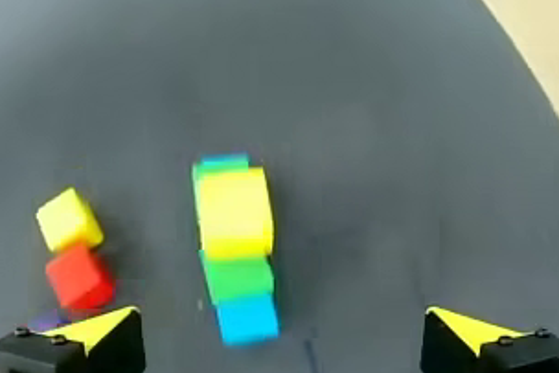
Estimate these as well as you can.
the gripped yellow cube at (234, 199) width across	3 centimeters
